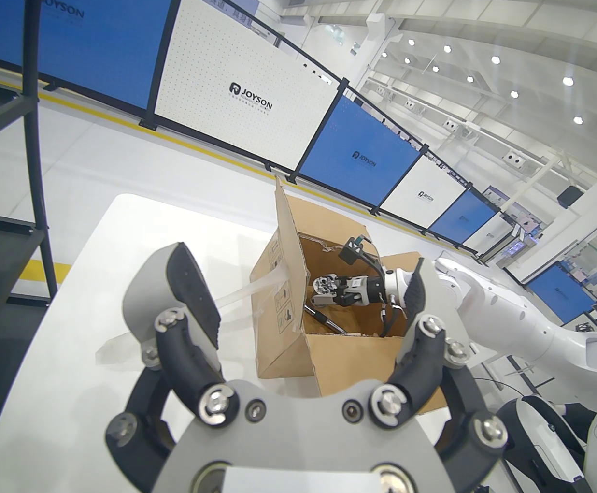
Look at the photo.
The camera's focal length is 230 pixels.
Pixel column 373, row 206 and pixel column 274, row 85 differ in depth, and the closer of them is pixel column 274, row 85.
Of pixel column 324, row 195 and pixel column 391, row 304, the one with the larger depth is pixel column 324, row 195.
The estimated distance from pixel column 324, row 195 to pixel column 473, row 212 is 289cm.
The straight-line distance between pixel column 521, row 425 and pixel column 373, row 206 is 275cm.
Given pixel column 473, row 212 and pixel column 521, row 425, the farther one from the lens is pixel column 473, row 212.
The distance between the camera and pixel column 407, row 50 comes out to 699cm.
